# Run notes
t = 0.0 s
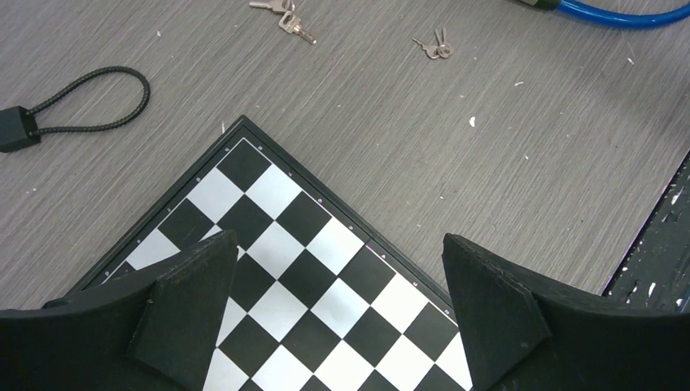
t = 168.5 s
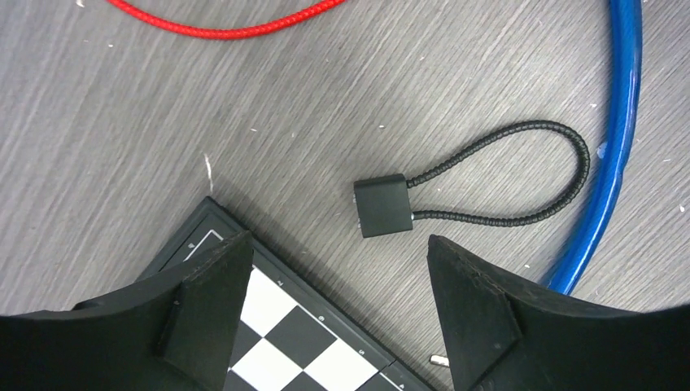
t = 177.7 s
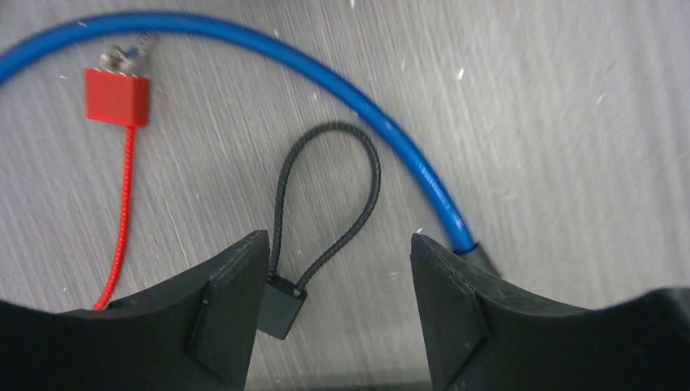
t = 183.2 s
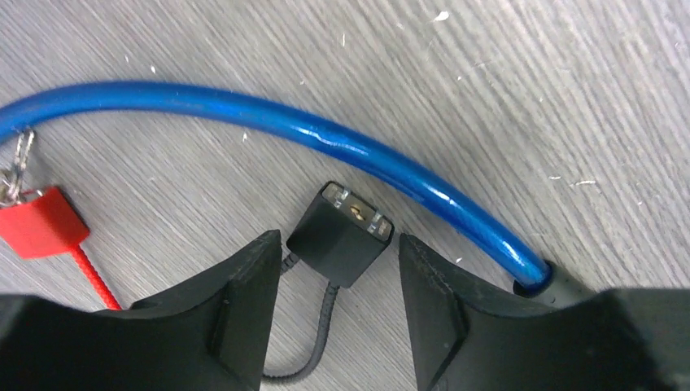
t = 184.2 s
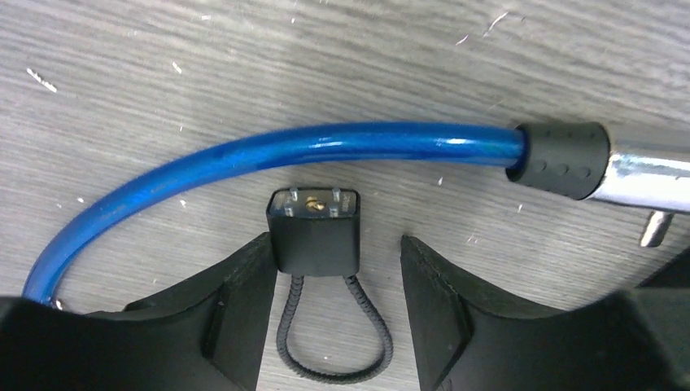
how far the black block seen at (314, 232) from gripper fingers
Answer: 0.9in, roughly.
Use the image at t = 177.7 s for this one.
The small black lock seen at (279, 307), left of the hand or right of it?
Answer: Left, I think.
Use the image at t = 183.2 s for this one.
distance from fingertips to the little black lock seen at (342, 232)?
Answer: It measures 0.4in.
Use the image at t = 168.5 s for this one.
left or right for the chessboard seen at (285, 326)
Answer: Left for the chessboard seen at (285, 326).
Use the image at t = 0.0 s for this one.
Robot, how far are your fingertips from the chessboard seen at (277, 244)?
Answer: 6.4in away.
